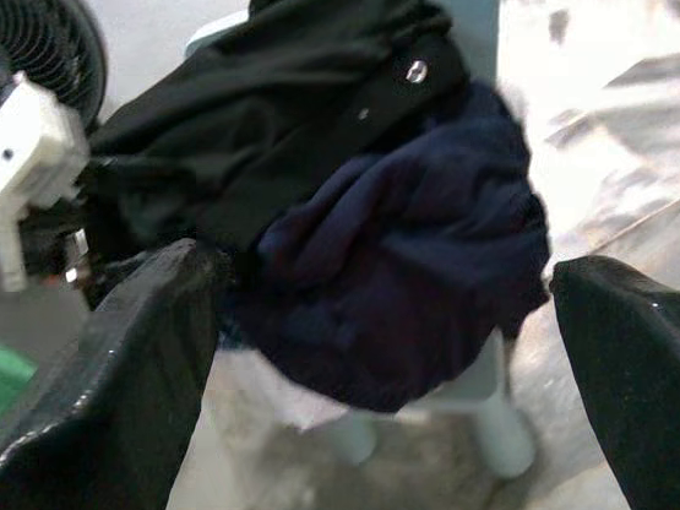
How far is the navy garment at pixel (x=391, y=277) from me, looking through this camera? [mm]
~330 mm
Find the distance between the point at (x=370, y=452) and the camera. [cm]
~86.4 cm
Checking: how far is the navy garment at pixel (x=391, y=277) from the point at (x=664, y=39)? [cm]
~119.5 cm
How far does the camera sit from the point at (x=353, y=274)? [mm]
~331 mm
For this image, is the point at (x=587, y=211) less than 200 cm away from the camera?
Yes
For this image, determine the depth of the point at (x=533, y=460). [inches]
~29.8 in
